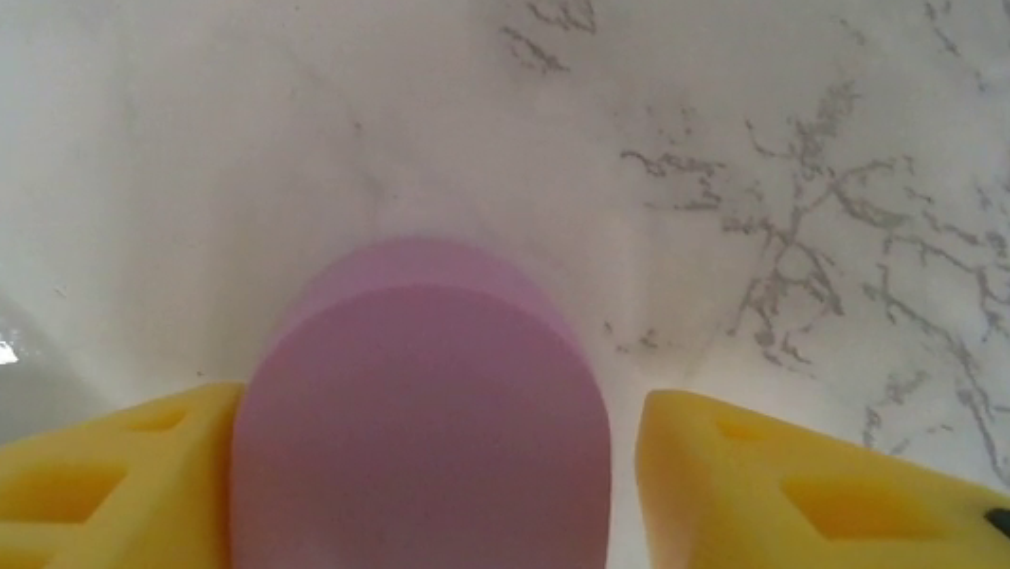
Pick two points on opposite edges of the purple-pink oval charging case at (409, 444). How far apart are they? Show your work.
True size ≈ 3.8 cm
Edges: (234, 444), (609, 444)
Size in pixels = 609 − 234 = 375 px
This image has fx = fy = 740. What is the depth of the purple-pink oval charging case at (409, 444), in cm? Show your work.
Distance = focal length × true size / size in pixels = 740 × 3.8 / 375 = 7.5 cm
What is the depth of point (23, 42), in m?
0.088
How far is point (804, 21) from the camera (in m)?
0.090
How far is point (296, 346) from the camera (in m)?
0.073
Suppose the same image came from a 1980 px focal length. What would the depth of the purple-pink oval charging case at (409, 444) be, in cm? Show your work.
Distance = focal length × true size / size in pixels = 1980 × 3.8 / 375 = 20.1 cm
